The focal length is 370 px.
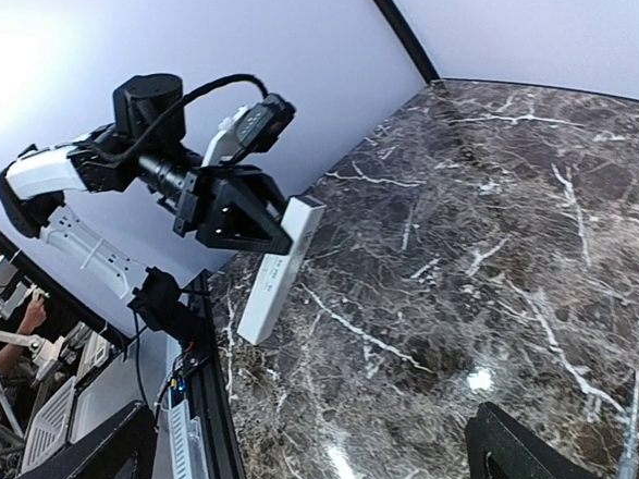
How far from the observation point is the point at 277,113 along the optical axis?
0.303 metres

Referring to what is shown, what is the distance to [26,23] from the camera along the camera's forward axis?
1.644ft

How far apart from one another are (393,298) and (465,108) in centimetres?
41.0

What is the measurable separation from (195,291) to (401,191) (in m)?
0.475

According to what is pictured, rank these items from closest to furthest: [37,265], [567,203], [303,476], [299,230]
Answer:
[299,230] < [303,476] < [567,203] < [37,265]

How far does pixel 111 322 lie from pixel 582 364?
3.031ft

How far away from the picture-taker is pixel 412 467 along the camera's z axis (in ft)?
0.910

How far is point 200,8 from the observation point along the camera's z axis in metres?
0.628

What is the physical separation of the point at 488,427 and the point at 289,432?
0.355 metres

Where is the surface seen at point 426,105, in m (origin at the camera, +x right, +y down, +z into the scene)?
(0.227, -0.284, 0.735)

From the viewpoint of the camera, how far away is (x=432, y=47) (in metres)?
0.759

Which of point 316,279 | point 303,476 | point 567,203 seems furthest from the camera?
point 316,279

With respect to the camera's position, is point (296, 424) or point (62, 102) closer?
point (296, 424)

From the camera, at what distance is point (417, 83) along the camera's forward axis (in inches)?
33.35

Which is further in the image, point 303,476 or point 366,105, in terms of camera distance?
point 366,105

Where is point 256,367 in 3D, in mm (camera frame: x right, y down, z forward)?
(-88, 179, 497)

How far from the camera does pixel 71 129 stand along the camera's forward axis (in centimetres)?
62.0

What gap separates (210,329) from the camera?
641 millimetres

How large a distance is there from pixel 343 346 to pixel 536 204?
285 mm

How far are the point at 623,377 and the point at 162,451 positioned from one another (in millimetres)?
590

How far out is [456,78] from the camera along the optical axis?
780 millimetres

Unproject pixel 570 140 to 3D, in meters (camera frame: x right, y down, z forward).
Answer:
(0.336, -0.131, 0.409)

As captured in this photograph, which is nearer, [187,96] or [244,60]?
[187,96]
